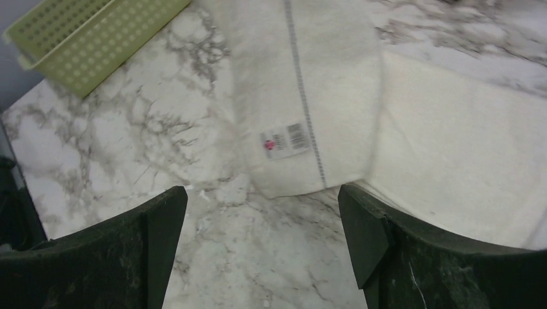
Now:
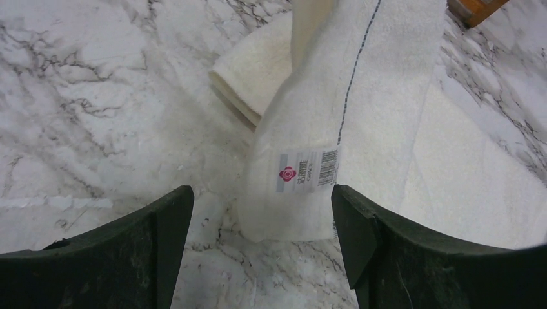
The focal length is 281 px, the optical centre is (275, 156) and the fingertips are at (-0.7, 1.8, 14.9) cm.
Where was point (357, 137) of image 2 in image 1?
[323, 114]
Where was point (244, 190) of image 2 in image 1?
[245, 160]
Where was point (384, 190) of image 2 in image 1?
[353, 145]
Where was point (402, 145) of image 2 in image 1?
[362, 110]
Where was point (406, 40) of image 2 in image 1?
[332, 42]
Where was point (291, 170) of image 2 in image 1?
[270, 142]
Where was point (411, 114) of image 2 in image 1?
[367, 86]
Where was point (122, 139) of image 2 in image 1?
[198, 154]
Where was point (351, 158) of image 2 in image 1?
[322, 129]
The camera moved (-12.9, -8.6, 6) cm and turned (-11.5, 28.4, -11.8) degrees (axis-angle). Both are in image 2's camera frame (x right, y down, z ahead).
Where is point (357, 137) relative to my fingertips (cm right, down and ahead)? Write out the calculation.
Match in image 1: (323, 114)
Lens distortion: small
Corrected for the turn = (323, 114) rotated by (11.5, -28.4, 11.8) degrees = (194, 47)
Shift in x = 194 - 357 = -163 px
Pixels from centre = 194 - 275 = -81 px
Depth = (focal length × move right - pixels from centre × move ahead) / shift = (281 × (-12.9) - (-81) × 6) / (-163) = (-3624.9 - (-486)) / (-163) = -3138.9 / (-163) = 19.3 cm
Right of the camera = (x - centre x) × depth / focal length = (357 - 275) × 19.3 / 281 = 5.6 cm
Down from the camera = (y - centre y) × depth / focal length = (137 - 156) × 19.3 / 281 = -1.3 cm
From the fingertips = (right, down, depth) - fingertips = (5.6, -1.3, 19.3) - (-0.7, 1.8, 14.9) = (6.3, -3.1, 4.4) cm
Would the fingertips close on that exact spot? no
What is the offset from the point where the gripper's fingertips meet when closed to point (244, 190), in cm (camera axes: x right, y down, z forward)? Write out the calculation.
Match in image 1: (245, 160)
Lens distortion: small
Corrected for the turn = (245, 160) rotated by (11.5, -28.4, 11.8) degrees = (86, 72)
Shift in x = 86 - 244 = -158 px
Pixels from centre = 86 - 275 = -189 px
Depth = (focal length × move right - pixels from centre × move ahead) / shift = (281 × (-12.9) - (-189) × 6) / (-158) = (-3624.9 - (-1134)) / (-158) = -2490.9 / (-158) = 15.8 cm
Right of the camera = (x - centre x) × depth / focal length = (244 - 275) × 15.8 / 281 = -1.7 cm
Down from the camera = (y - centre y) × depth / focal length = (190 - 156) × 15.8 / 281 = 1.9 cm
From the fingertips = (right, down, depth) - fingertips = (-1.7, 1.9, 15.8) - (-0.7, 1.8, 14.9) = (-1.0, 0.1, 0.9) cm
Would the fingertips close on that exact spot? maybe
